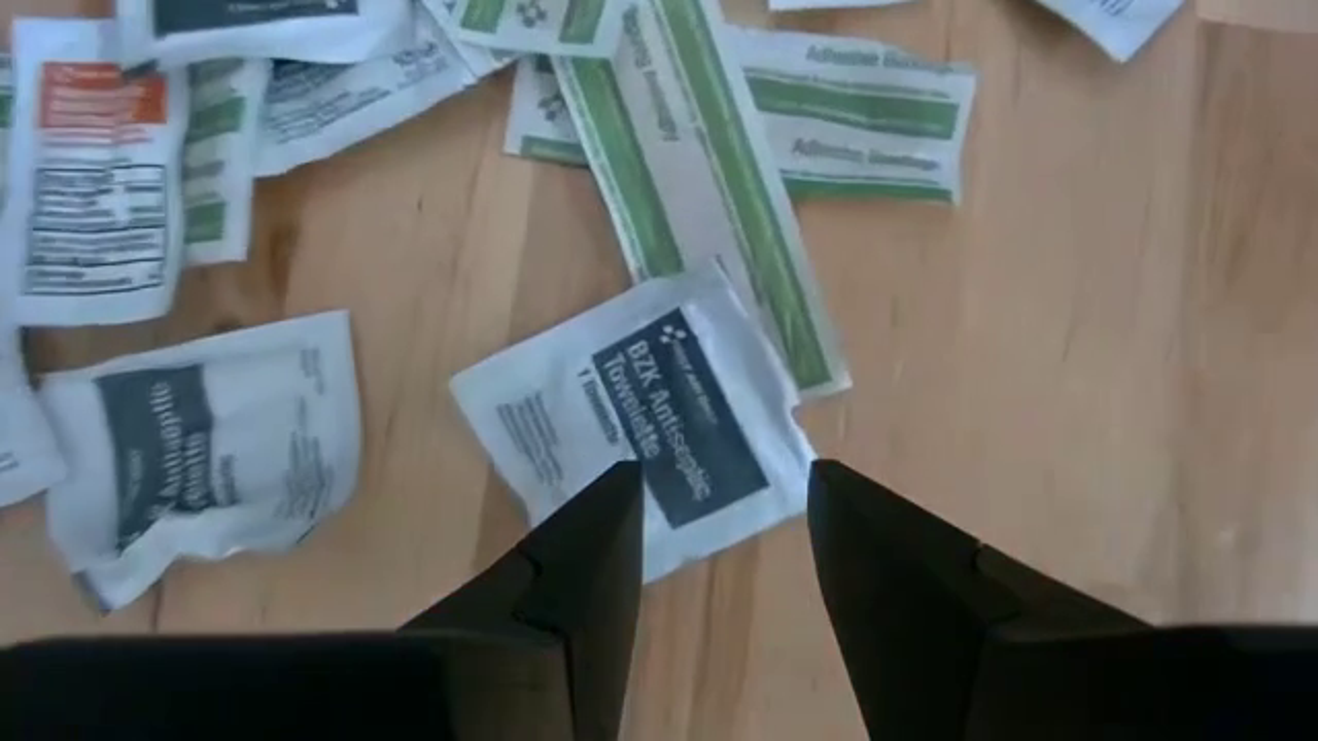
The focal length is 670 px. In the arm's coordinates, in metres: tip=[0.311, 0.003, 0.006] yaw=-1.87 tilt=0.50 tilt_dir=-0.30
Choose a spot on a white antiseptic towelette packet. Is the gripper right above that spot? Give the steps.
White antiseptic towelette packet: at (637, 418)
Where the gripper would land: (724, 480)
Gap right in the picture: about -0.017 m
Gap up in the picture: about 0.011 m
Picture right, in the arm's axes = (cos(yaw), sin(yaw)) = (cos(-1.87), sin(-1.87)) = (-0.295, -0.956)
Picture up, in the arm's axes = (-sin(yaw), cos(yaw)) = (0.956, -0.295)
Move = gap right * picture right + gap up * picture up = -0.017 * (-0.295, -0.956) + 0.011 * (0.956, -0.295) = (0.016, 0.013) m
Goal = tip + move = (0.311, 0.003) + (0.016, 0.013) = (0.327, 0.016) m
Length of the move = sqrt(0.016^2 + 0.013^2) = 0.021 m
Lined up (within 0.02 m)? 0.021 >= 0.02, so no
